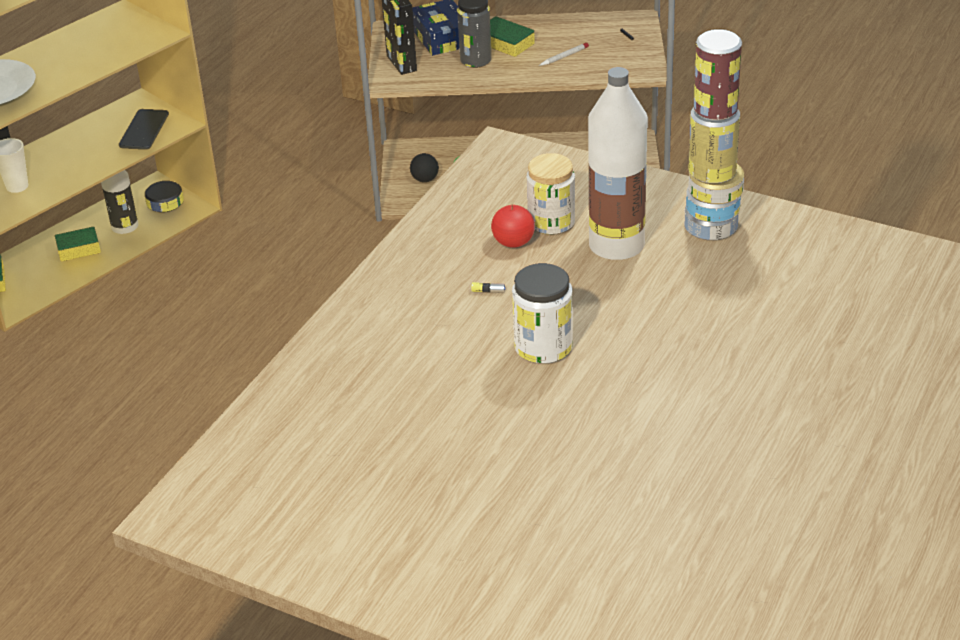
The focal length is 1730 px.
Q1. How far does the can seen at x=717, y=75 lie from the point of view of this shot (feet)? Round it. Just the number.
A1. 8

Q2. What is the depth value of the bottle seen at x=617, y=170 (feet)? Round it. Just the number.
A2. 8

Q3. Depth-wise, which is further back, the battery seen at x=488, y=287 or pixel x=771, y=192?
A3. pixel x=771, y=192

Q4. Now find how far the bottle seen at x=617, y=170 is from the jar seen at x=542, y=313. Answer in feet. Round it. Just the number.
A4. 1

Q5. What distance is there between the battery seen at x=488, y=287 and pixel x=628, y=127 (feet)? Round it. Just the number.
A5. 1

Q6. I need to know: is the jar seen at x=542, y=313 over 10 ft from the camera? Answer yes or no.
A6. No

Q7. Camera-to-pixel x=353, y=19 range (feet)? Round it. Just the number.
A7. 13

Q8. i need the depth for pixel x=541, y=296
Answer in feet. Round it. Just the number.
A8. 8

